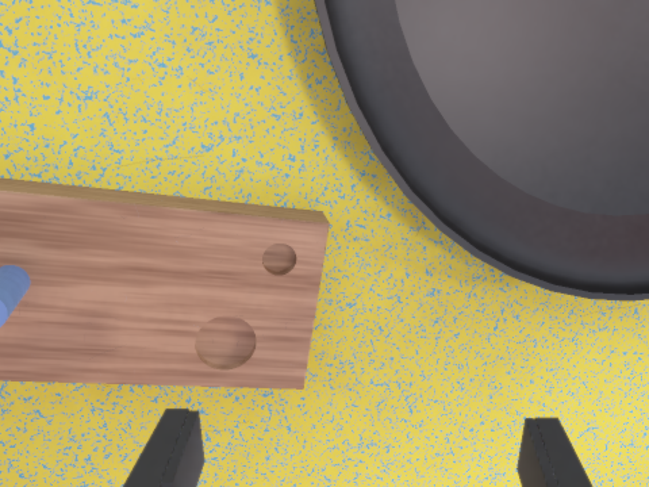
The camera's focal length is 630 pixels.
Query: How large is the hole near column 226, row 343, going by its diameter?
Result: Around 2.0 centimetres.
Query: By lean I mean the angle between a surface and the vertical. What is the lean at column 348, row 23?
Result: Around 60 deg.
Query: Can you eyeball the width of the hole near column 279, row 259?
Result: Around 1.1 centimetres.
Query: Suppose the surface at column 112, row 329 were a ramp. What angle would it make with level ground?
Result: Around 0 deg.
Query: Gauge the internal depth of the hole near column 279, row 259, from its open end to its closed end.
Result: Around 0.4 centimetres.
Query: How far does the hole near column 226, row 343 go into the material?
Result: Around 0.3 centimetres.
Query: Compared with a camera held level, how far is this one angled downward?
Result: Around 69 deg.
